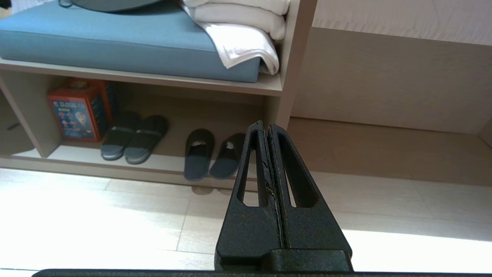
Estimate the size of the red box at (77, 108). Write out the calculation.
True size ≈ 20.1 cm
Edges: (73, 88), (84, 141)
Apparent size = sqrt((84 - 73)^2 + (141 - 88)^2) = 54 px
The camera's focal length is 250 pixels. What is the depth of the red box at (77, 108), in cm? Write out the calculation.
Depth = focal length * true size / apparent size = 250 * 20.1 / 54 = 93.1 cm
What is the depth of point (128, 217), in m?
0.82
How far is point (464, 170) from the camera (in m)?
1.14
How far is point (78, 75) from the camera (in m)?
0.68
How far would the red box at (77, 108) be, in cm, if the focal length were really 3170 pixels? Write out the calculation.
Depth = focal length * true size / apparent size = 3170 * 20.1 / 54 = 1179.9 cm
